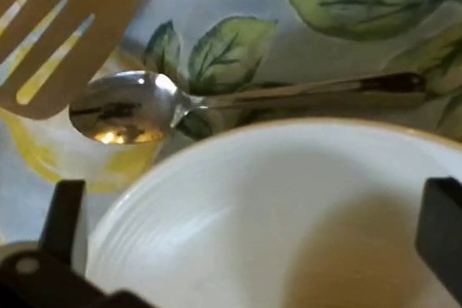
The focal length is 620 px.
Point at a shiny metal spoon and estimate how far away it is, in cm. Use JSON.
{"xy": [130, 109], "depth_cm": 23.6}
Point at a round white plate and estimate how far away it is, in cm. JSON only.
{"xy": [258, 229], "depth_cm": 23.7}
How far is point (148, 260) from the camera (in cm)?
25.3
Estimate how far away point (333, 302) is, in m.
0.23
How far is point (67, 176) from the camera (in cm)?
27.9
